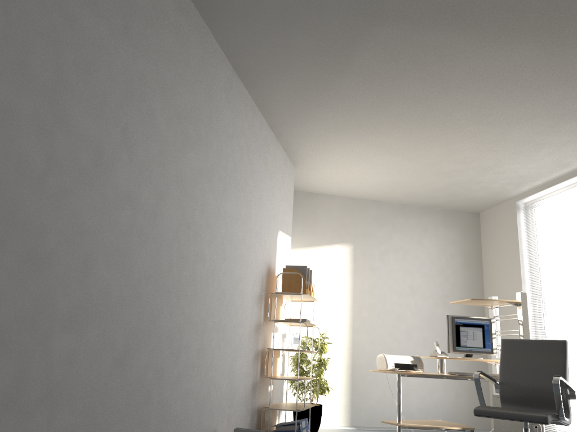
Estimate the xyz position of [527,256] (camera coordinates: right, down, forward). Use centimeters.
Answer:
(306, 52, 641)

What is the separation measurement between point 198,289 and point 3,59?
1.87m

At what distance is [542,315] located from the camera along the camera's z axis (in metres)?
6.00

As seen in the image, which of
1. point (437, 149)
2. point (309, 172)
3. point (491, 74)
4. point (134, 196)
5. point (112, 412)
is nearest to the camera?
point (112, 412)

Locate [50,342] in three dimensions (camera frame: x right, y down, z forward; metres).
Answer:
(-0.91, 0.49, 1.92)

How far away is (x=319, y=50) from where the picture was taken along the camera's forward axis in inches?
144

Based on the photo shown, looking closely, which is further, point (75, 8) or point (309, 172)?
point (309, 172)

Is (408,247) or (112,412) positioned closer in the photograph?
(112,412)

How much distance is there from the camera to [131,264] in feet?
8.12

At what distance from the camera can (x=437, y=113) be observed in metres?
4.49

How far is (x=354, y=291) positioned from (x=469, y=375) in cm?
232

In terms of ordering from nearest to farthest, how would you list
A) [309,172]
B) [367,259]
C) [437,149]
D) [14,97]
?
1. [14,97]
2. [437,149]
3. [309,172]
4. [367,259]

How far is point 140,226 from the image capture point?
101 inches

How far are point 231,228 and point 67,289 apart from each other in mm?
1908

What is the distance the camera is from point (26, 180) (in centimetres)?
182

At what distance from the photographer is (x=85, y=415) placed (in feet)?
6.94

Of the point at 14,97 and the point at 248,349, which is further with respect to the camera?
the point at 248,349

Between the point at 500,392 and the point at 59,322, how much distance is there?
10.9 ft

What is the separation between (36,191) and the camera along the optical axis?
1863mm

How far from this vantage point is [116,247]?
236 cm

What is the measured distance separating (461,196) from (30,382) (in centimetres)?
588

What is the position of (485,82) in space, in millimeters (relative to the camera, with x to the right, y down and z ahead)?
(1568, -1058, 3967)

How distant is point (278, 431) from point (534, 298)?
3.76 metres
